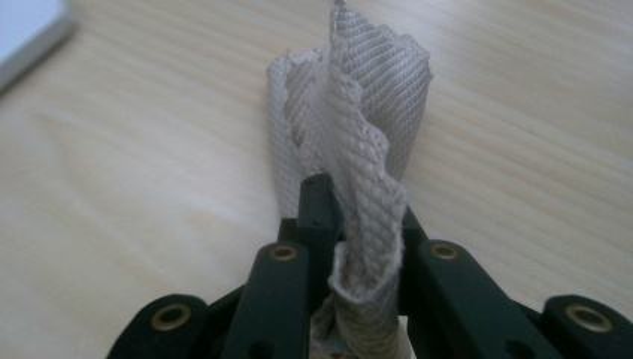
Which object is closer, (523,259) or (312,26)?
(523,259)

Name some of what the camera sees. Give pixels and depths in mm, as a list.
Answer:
- ribbed cloth [359,142]: 81 mm

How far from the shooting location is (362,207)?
0.077 metres

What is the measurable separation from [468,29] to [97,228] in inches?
8.41

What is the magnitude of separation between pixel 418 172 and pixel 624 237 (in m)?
0.091

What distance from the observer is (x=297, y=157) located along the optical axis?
10.6 centimetres

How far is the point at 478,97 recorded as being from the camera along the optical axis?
16.7 cm

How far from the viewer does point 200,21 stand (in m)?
0.177

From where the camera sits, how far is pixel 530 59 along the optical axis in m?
0.182

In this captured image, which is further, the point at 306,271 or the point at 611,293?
the point at 611,293

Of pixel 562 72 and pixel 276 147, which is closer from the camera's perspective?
pixel 276 147

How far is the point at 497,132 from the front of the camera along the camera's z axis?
15.8 centimetres

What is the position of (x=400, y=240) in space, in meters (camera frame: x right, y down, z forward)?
(0.019, 0.014, 0.073)

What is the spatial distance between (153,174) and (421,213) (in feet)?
0.377

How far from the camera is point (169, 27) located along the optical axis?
17.3 cm

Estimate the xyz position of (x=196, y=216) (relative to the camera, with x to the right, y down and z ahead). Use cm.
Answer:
(-4.8, 1.5, 13.0)

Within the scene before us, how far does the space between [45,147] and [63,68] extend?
0.045 meters

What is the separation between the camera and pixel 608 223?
14.1 centimetres
